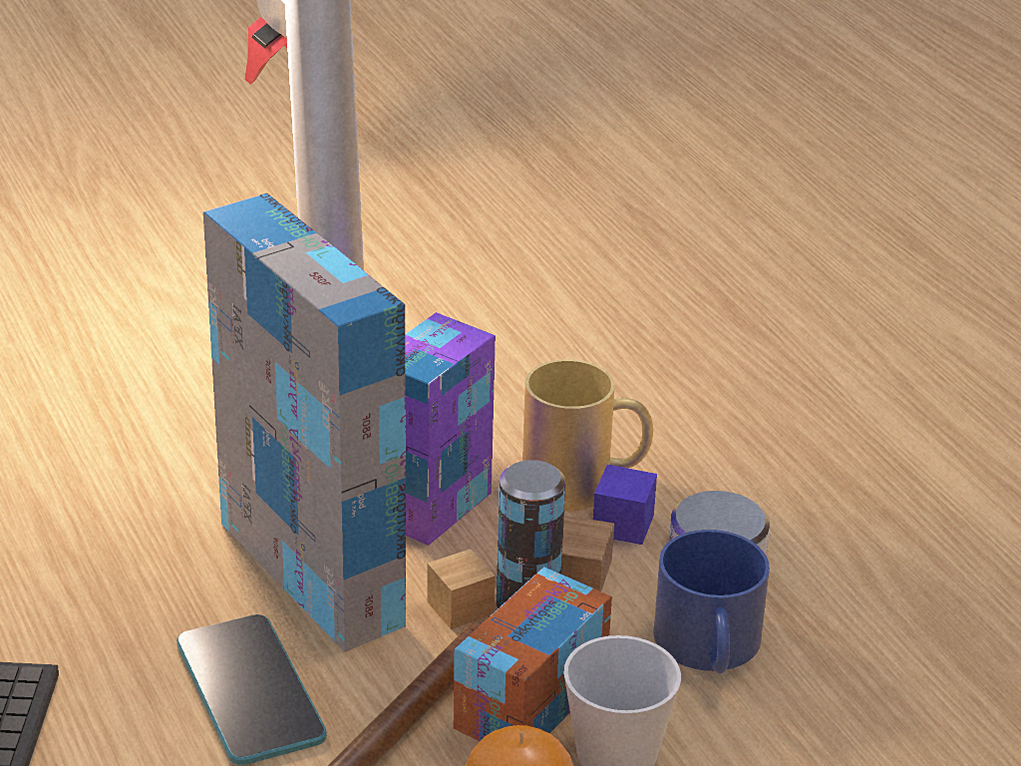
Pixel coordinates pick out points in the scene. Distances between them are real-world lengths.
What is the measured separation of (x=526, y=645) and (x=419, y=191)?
877mm

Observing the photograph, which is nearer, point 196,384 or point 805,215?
point 196,384

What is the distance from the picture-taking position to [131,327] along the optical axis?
2175mm

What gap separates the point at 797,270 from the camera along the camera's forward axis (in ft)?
7.549

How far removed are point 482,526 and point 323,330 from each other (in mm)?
356

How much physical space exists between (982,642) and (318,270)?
62.7 cm

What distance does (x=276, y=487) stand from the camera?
5.856 feet

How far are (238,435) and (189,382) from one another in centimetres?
29.3

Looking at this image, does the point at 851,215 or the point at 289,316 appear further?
the point at 851,215

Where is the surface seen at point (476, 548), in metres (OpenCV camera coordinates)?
(-0.030, 0.142, 1.892)

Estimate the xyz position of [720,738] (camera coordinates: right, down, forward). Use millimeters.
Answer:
(163, 276, 1699)

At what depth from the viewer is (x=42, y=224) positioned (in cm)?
234.1

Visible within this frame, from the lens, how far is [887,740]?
5.585ft

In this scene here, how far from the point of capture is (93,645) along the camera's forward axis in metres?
1.772

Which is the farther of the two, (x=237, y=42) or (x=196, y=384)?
(x=237, y=42)

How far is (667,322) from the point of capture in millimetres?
2208

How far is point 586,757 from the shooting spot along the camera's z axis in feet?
5.431
